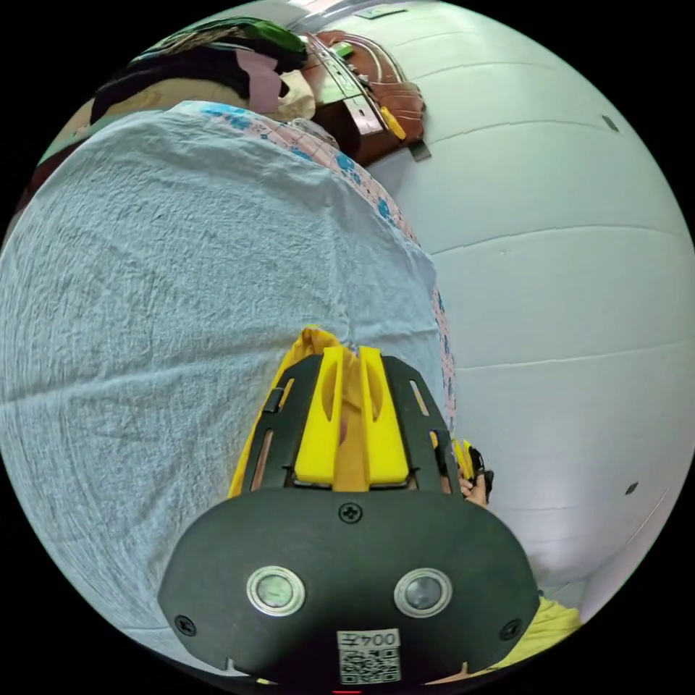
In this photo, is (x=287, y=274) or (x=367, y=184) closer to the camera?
(x=287, y=274)

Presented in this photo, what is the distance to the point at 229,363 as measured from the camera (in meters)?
0.17

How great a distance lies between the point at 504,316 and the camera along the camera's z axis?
0.78m

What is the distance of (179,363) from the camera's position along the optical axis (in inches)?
5.32

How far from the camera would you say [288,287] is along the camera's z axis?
0.759 feet

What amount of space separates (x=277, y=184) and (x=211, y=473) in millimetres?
346

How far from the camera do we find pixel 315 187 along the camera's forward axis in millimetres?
251

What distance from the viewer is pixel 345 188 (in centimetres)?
29.5

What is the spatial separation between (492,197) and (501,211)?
0.08 meters

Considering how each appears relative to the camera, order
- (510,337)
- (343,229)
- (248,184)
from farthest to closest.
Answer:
(510,337) > (343,229) > (248,184)

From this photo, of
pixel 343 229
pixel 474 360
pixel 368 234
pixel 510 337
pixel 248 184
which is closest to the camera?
pixel 248 184

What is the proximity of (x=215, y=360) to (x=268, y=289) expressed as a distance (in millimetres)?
97

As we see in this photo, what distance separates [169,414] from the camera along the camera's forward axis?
0.12 meters

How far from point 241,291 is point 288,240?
0.10 m

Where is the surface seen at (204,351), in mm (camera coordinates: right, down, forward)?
(-127, -2, 154)

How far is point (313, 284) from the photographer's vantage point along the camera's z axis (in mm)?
263

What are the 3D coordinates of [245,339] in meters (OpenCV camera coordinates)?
(-0.102, -0.014, 0.186)

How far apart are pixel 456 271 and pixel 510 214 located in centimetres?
39.1

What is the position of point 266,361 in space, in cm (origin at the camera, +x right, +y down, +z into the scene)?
(-8.6, 0.8, 20.3)

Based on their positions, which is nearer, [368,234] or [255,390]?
[255,390]

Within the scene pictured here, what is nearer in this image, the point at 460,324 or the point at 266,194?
the point at 266,194

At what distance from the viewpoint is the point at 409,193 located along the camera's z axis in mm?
841

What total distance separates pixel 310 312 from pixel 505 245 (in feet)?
3.17
